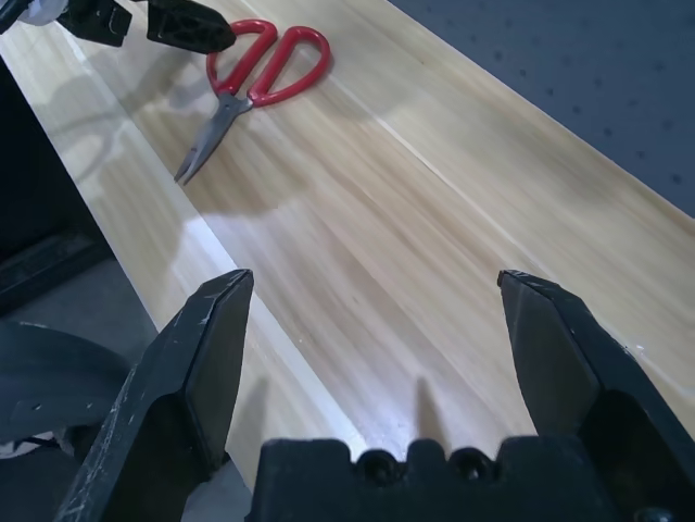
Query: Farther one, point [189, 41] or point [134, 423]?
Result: Point [189, 41].
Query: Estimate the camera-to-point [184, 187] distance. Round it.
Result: 27 centimeters.
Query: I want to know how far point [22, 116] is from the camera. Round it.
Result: 75 centimeters.
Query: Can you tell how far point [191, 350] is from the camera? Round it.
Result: 9 centimeters.
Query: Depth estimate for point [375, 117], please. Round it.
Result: 30 centimeters.
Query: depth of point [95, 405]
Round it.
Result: 38 centimeters.
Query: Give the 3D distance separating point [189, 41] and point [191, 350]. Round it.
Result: 27 centimeters.
